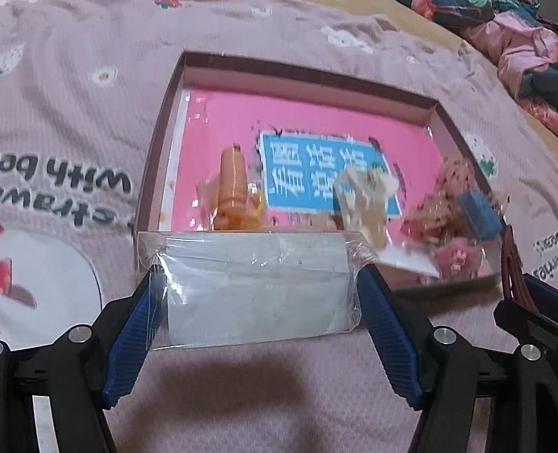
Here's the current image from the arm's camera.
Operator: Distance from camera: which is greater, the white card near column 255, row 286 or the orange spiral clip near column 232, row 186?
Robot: The orange spiral clip
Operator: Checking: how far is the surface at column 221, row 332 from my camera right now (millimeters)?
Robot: Approximately 106 millimeters
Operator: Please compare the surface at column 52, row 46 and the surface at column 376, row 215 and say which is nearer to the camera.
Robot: The surface at column 376, row 215
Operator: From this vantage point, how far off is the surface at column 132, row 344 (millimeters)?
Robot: Approximately 80 millimeters
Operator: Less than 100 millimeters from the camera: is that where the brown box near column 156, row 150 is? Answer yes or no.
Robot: No
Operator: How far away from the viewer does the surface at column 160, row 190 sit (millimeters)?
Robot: Approximately 213 millimeters
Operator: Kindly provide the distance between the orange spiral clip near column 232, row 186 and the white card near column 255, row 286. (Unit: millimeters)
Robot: Approximately 101 millimeters
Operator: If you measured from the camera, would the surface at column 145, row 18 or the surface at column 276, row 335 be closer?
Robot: The surface at column 276, row 335
